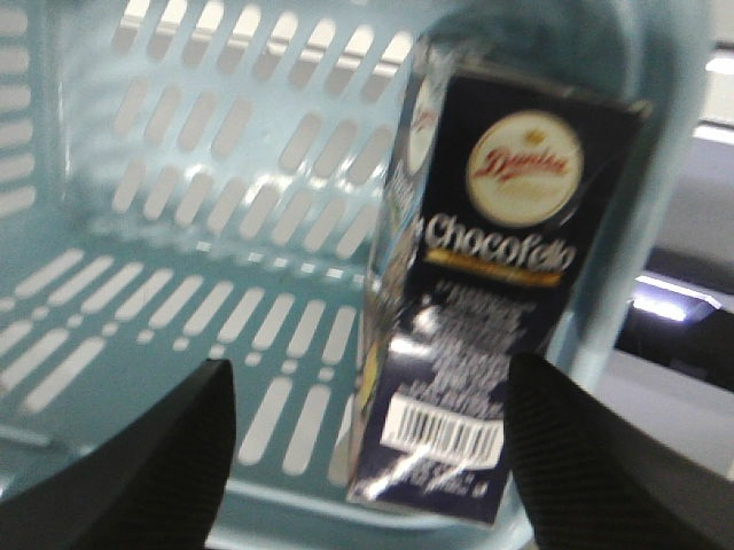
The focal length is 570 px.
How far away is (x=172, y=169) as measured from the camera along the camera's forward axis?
0.288 metres

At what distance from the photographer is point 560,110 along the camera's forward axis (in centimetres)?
11.6

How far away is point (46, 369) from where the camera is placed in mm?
222

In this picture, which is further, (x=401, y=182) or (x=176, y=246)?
(x=176, y=246)

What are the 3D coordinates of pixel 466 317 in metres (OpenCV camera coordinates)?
(0.023, 0.015, 0.133)

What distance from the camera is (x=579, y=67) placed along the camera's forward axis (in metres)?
0.154

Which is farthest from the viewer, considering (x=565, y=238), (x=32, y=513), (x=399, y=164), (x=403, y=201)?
(x=399, y=164)

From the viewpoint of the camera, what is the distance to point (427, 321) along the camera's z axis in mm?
135

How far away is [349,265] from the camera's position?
0.298 metres

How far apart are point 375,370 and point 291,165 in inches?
6.07

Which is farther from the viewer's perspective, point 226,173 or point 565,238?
point 226,173

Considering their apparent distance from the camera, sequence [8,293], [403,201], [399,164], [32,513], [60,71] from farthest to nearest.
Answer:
1. [60,71]
2. [8,293]
3. [399,164]
4. [403,201]
5. [32,513]

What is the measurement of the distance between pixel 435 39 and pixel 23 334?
0.213 metres

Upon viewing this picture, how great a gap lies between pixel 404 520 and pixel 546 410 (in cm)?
10.7

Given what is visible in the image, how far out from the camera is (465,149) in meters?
0.121

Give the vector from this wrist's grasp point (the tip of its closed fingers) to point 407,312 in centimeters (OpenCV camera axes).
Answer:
(0.9, -1.6, 1.5)

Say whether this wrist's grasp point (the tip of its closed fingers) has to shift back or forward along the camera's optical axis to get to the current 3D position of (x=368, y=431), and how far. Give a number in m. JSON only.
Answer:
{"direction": "forward", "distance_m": 0.029}

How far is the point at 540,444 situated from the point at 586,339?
43 millimetres

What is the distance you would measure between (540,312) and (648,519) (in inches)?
2.71

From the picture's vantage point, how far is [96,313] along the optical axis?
256 millimetres

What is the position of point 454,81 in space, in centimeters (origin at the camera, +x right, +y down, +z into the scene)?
(1.8, -3.6, 11.7)

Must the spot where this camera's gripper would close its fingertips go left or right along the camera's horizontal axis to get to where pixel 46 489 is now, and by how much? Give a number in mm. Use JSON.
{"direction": "left", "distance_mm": 40}

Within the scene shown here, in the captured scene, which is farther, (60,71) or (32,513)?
(60,71)

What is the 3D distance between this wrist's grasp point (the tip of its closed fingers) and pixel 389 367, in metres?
0.021

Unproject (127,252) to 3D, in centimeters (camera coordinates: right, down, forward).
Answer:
(-12.5, -0.2, 29.8)

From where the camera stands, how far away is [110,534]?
0.064 metres
